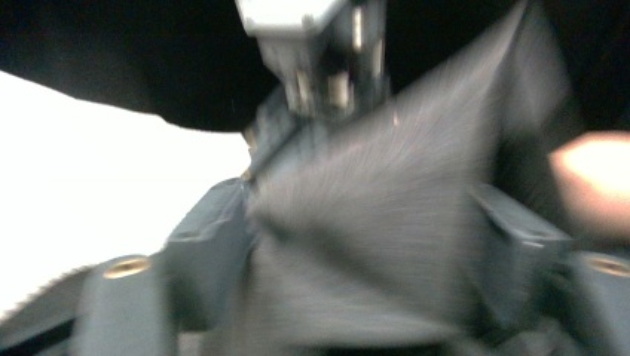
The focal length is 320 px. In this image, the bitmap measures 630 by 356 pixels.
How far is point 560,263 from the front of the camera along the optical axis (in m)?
0.071

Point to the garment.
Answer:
(387, 171)

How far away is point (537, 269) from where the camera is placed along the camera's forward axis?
72mm
